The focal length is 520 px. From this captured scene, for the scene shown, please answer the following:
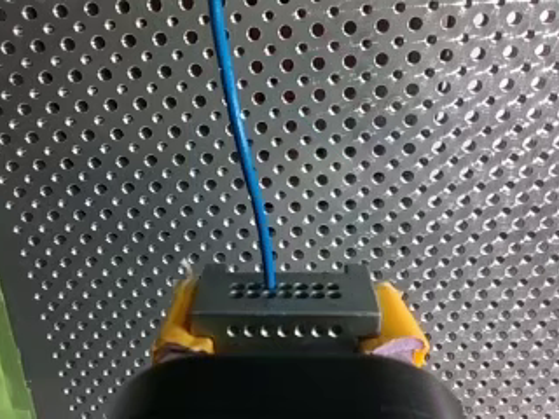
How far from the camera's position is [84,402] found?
18.53 inches

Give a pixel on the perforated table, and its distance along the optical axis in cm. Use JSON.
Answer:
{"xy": [472, 175], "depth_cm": 37.0}

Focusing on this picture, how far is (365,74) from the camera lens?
34.6cm

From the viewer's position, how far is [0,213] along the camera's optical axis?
39.5 cm

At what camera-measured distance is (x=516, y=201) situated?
37.6cm

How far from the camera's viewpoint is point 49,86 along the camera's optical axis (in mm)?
353

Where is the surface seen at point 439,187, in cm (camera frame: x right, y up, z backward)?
(11.3, 1.5, -37.4)

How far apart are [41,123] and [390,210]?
25.3 cm

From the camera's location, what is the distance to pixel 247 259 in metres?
0.405

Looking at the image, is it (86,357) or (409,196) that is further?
(86,357)

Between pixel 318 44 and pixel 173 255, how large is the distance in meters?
0.188

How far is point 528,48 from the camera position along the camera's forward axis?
0.334m

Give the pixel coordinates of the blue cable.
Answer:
(247, 157)

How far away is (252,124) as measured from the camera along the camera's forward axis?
0.359 m

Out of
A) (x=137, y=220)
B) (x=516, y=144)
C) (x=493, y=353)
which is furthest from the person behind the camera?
(x=493, y=353)

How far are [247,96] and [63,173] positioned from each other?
0.145m

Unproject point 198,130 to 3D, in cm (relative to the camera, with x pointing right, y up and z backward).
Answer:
(-5.6, 5.5, -36.3)

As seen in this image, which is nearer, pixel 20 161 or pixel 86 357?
pixel 20 161

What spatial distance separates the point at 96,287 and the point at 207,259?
94 millimetres
